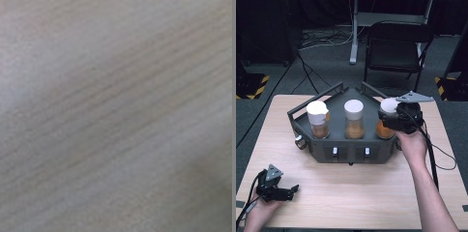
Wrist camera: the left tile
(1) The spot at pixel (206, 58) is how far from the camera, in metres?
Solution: about 0.15 m
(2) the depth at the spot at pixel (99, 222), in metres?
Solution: about 0.12 m
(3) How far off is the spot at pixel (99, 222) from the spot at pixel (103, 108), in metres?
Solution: about 0.03 m
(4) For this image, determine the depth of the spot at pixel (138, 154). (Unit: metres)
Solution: about 0.13 m
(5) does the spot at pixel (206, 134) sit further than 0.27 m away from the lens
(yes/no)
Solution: no
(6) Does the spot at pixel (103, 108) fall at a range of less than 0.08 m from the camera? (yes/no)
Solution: no
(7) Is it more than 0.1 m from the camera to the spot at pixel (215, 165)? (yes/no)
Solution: yes
